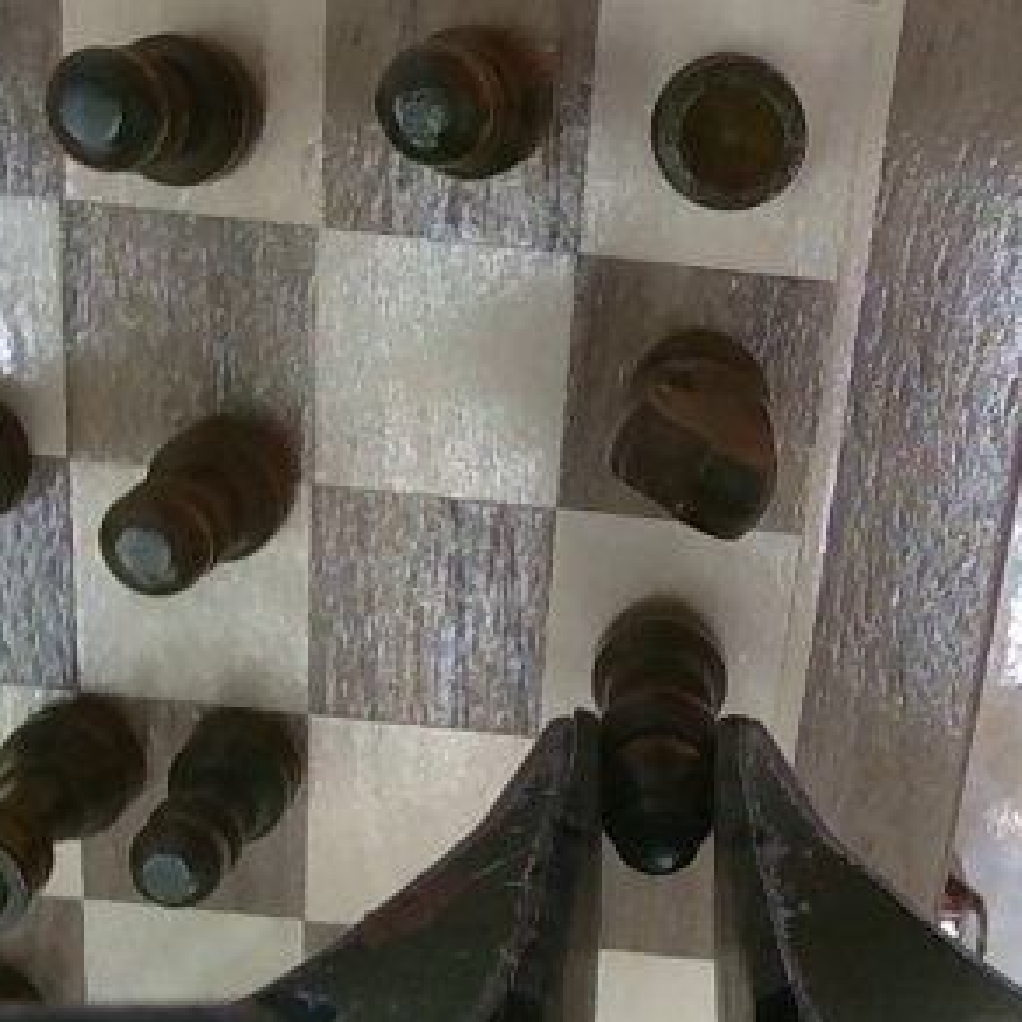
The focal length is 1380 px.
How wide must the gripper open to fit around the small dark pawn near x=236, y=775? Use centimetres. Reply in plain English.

The small dark pawn near x=236, y=775: about 1.2 cm.

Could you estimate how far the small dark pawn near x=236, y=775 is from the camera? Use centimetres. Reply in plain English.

Estimated at 16.6 cm.

